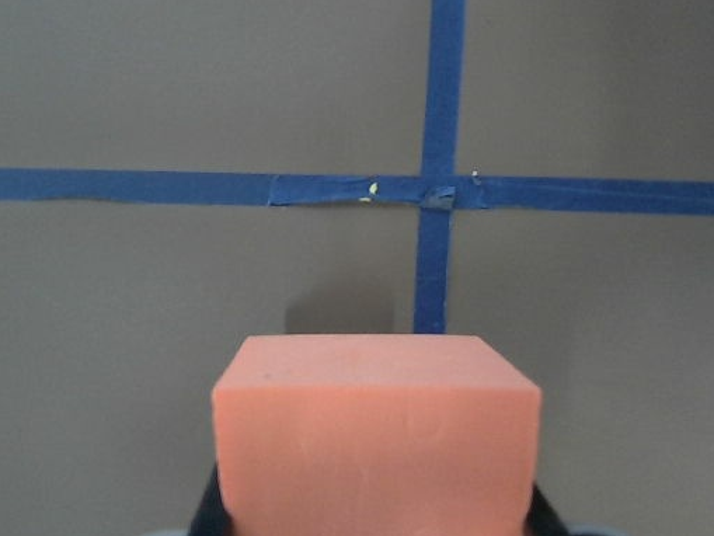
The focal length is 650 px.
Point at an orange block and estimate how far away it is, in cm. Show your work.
Location: (376, 455)
Edge pixels: (219, 462), (535, 462)
Span in the image = 535 - 219 = 316 px
Real span ~ 6.1 cm
Depth = focal length * real span / span in the image = 650 * 6.1 / 316 = 12.5 cm
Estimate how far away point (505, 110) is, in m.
0.20
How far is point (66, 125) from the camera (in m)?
0.20
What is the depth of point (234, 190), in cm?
20.0
